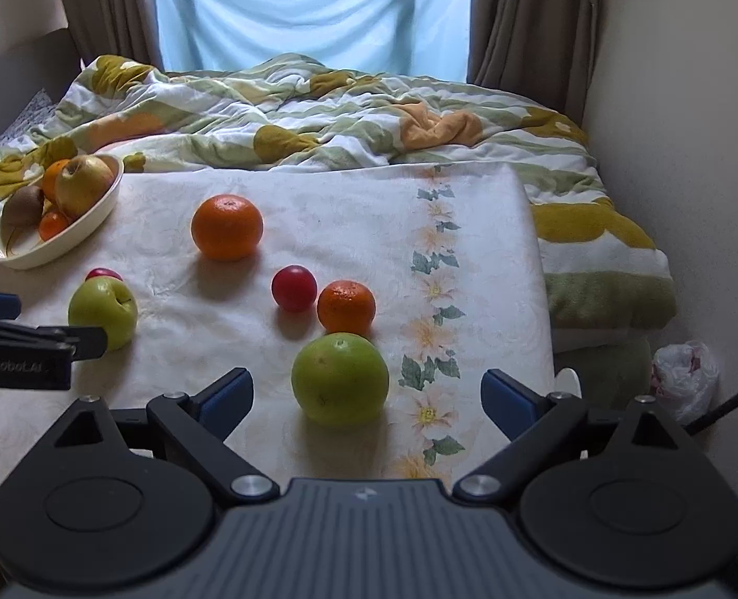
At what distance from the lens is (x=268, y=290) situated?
274 mm

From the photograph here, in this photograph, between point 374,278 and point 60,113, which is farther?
point 60,113

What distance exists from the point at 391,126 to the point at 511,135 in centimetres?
30.6

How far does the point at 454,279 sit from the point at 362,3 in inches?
54.26

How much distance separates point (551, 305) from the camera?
436 millimetres

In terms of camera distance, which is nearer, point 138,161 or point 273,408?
point 273,408

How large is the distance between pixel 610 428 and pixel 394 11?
1534mm

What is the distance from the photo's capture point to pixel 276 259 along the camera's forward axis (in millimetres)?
296

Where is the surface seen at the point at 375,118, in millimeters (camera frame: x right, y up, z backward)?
(15, 384, -764)

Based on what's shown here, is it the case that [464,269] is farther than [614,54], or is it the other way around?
[614,54]

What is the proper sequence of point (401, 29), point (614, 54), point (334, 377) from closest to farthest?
point (334, 377) → point (614, 54) → point (401, 29)

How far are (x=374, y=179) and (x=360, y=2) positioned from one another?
1230 millimetres

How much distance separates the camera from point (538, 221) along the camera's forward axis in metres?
0.495

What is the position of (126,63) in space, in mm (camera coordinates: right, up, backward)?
(-776, 742, -889)

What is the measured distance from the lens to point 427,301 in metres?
0.270

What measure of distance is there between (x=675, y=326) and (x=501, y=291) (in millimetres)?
639

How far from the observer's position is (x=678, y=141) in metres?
0.581

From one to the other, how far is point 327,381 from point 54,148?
1135 millimetres

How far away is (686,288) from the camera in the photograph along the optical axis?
1.923 feet

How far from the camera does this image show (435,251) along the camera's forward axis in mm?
303

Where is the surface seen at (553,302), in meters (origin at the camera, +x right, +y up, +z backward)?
(0.224, -0.006, -0.436)

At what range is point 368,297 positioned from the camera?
23.7cm

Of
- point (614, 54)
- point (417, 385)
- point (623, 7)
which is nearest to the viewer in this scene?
point (417, 385)
